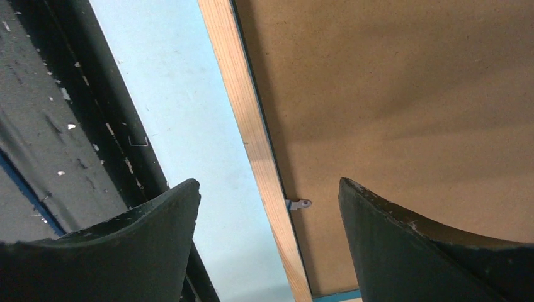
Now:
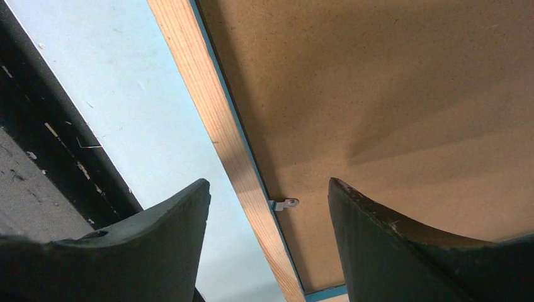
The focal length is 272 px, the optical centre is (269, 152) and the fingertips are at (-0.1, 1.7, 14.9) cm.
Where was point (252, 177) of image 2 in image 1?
[273, 177]
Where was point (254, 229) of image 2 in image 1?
[271, 225]
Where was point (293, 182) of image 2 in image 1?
[307, 184]
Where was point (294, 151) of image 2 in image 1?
[310, 156]
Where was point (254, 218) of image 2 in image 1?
[272, 214]
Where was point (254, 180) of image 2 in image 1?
[275, 180]
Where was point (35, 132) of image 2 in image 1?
[98, 129]
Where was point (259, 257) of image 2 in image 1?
[272, 256]
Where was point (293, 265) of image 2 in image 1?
[303, 266]
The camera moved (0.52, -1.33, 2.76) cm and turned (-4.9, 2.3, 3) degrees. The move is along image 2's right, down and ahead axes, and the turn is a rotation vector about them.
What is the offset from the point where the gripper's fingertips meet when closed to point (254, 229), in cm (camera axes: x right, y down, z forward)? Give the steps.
In image 1: (271, 225)
Lens distortion: small
Corrected for the turn = (271, 225) rotated by (4.9, -2.3, -3) degrees = (263, 201)
Parallax in y = 201 - 229 = -28 px
Pixels from centre = 201 - 152 = 49 px
Depth = (focal length × move down - pixels from centre × move ahead) / parallax = (272 × (-1.33) - 49 × 2.76) / (-28) = (-361.76 - 135.24) / (-28) = -497 / (-28) = 17.8 cm
Right of the camera = (x - centre x) × depth / focal length = (254 - 269) × 17.8 / 272 = -1.0 cm
Down from the camera = (y - centre y) × depth / focal length = (229 - 152) × 17.8 / 272 = 5.0 cm
From the fingertips = (right, down, depth) - fingertips = (-1.0, 5.0, 17.8) - (-0.1, 1.7, 14.9) = (-0.9, 3.3, 2.9) cm
Is that point where the fingertips would close? no
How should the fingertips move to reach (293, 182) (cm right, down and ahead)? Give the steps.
In image 1: (307, 184)
Lens distortion: small
Corrected for the turn = (307, 184) rotated by (4.9, -2.3, -3) degrees = (297, 159)
Parallax in y = 159 - 182 = -23 px
Pixels from centre = 159 - 152 = 7 px
Depth = (focal length × move down - pixels from centre × move ahead) / parallax = (272 × (-1.33) - 7 × 2.76) / (-23) = (-361.76 - 19.32) / (-23) = -381.08 / (-23) = 16.6 cm
Right of the camera = (x - centre x) × depth / focal length = (293 - 269) × 16.6 / 272 = 1.5 cm
Down from the camera = (y - centre y) × depth / focal length = (182 - 152) × 16.6 / 272 = 1.8 cm
From the fingertips = (right, down, depth) - fingertips = (1.5, 1.8, 16.6) - (-0.1, 1.7, 14.9) = (1.6, 0.1, 1.7) cm
Is that point where the fingertips would close? maybe
